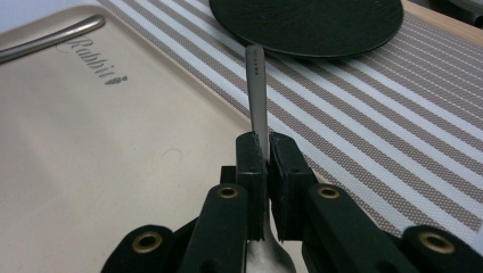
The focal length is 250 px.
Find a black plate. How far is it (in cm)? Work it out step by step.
Pixel: (308, 22)
Opposite edges: (227, 29), (398, 29)
Size in the image = 398 - 227 = 171 px
Physical size ≈ 16.5 cm
Depth = focal length · physical size / size in the image = 250 · 16.5 / 171 = 24.1 cm
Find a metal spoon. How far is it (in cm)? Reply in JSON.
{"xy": [258, 90], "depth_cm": 11.5}
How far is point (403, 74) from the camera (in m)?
0.238
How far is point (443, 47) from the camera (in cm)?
26.0
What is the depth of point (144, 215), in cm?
16.0
